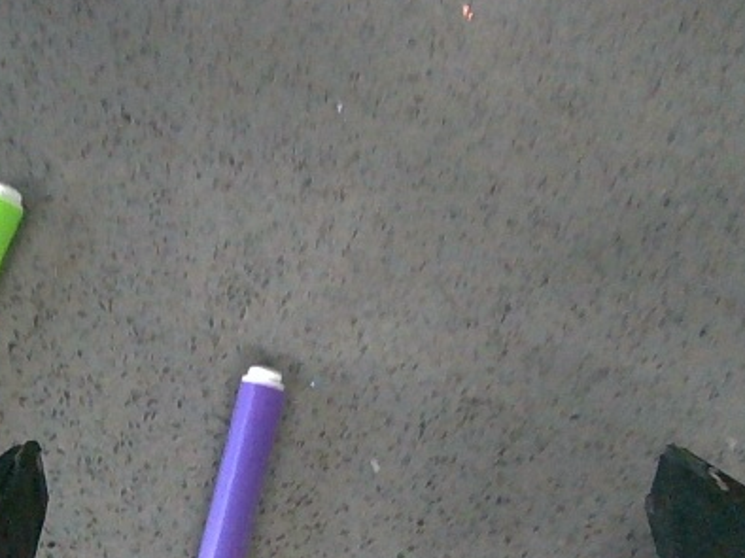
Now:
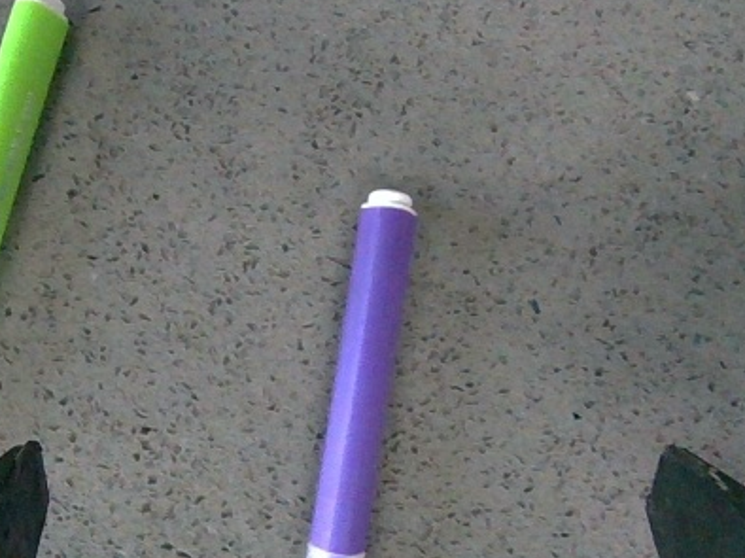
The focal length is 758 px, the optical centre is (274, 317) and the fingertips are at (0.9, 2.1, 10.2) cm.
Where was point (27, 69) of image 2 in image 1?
out of view
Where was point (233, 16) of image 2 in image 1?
[156, 214]
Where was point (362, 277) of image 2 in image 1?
[237, 431]
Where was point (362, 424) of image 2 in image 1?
[227, 550]
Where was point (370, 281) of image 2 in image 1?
[243, 434]
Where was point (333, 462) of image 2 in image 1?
out of view
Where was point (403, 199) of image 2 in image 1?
[274, 376]
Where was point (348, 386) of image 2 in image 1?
[219, 518]
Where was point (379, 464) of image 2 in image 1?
out of view
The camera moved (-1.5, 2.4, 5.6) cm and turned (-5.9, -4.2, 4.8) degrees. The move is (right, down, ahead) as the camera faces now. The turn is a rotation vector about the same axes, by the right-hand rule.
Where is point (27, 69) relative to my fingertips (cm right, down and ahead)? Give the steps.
In image 1: out of view, so can't triangulate
Depth by eye: about 20.5 cm
Right of the camera = (x - centre x) * depth / focal length = (27 - 274) * 20.5 / 758 = -6.7 cm
Down from the camera = (y - centre y) * depth / focal length = (69 - 317) * 20.5 / 758 = -6.7 cm
From the fingertips = (right, down, depth) - fingertips = (-6.7, -6.7, 20.5) - (0.9, 2.1, 10.2) = (-7.6, -8.8, 10.3) cm
Between the fingers? no
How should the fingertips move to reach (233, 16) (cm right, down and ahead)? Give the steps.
In image 1: (156, 214)
Lens distortion: small
Without the rotation = (156, 214) rotated by (5.9, 4.2, -4.8) degrees = (199, 143)
Shift in y = 143 - 16 = 127 px
Pixels from centre = 143 - 317 = -174 px
Depth = (focal length * move down - pixels from centre * move ahead) / shift = (758 * 2.4 - (-174) * 5.6) / 127 = (1819.2 - (-974.4)) / 127 = 2793.6 / 127 = 22.0 cm
Right of the camera = (x - centre x) * depth / focal length = (233 - 274) * 22.0 / 758 = -1.2 cm
Down from the camera = (y - centre y) * depth / focal length = (16 - 317) * 22.0 / 758 = -8.7 cm
From the fingertips = (right, down, depth) - fingertips = (-1.2, -8.7, 22.0) - (0.9, 2.1, 10.2) = (-2.1, -10.8, 11.8) cm
Between the fingers? no
